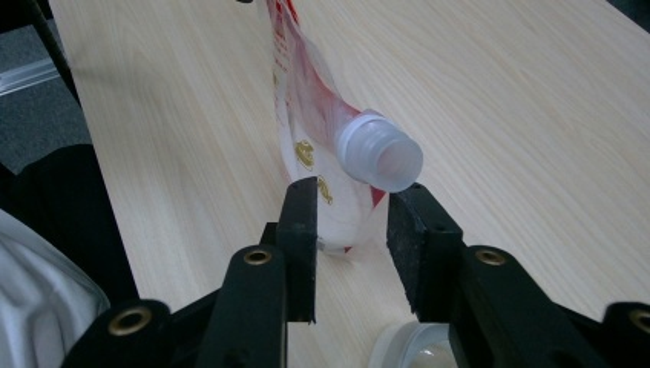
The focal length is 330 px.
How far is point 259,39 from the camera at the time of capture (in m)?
0.374

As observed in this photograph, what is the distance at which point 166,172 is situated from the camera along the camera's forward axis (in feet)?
1.004

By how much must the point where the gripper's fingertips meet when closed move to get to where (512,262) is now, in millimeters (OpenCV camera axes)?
(30, 10, -44)

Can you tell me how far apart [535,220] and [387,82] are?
0.193 meters

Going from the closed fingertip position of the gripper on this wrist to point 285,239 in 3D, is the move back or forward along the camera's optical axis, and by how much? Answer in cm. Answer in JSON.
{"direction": "back", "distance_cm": 3.7}

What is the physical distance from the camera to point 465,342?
2.71 inches

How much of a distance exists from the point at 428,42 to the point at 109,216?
40.4cm

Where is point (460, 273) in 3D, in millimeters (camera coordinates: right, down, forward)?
(29, 19, 72)

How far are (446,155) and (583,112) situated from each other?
15.6 centimetres

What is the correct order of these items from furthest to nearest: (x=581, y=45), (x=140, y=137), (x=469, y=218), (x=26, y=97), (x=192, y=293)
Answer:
(x=26, y=97)
(x=581, y=45)
(x=140, y=137)
(x=469, y=218)
(x=192, y=293)

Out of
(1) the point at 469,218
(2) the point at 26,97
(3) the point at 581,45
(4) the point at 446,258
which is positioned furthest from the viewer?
(2) the point at 26,97

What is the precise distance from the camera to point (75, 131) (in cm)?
100.7

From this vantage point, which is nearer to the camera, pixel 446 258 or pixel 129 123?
pixel 446 258

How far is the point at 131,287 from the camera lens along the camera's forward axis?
0.343 meters

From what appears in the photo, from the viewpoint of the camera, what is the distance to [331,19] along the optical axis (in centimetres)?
38.7

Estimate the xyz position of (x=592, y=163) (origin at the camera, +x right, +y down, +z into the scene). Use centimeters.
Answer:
(25.4, -1.9, 31.3)

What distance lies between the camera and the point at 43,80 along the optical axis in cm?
107.4

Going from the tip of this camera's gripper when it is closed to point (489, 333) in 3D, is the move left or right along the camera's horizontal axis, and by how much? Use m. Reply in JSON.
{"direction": "right", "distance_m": 0.019}

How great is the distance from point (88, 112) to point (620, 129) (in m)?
0.531

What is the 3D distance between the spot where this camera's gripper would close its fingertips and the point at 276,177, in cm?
20.0

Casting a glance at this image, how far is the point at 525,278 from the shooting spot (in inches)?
2.51

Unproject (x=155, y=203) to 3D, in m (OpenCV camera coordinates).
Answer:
(-0.150, 0.017, 0.294)

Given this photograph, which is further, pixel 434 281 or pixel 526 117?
pixel 526 117

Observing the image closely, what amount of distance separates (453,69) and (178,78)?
0.961 feet

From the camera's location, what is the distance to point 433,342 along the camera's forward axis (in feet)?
0.797

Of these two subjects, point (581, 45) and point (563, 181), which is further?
point (581, 45)

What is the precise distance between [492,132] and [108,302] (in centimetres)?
41.7
